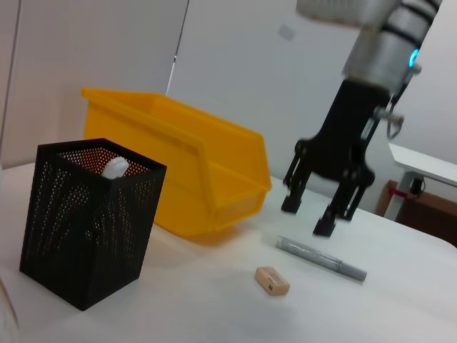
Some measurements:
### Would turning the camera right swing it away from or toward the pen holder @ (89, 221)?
Away from.

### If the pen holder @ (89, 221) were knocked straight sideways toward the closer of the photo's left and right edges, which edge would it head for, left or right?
Left.

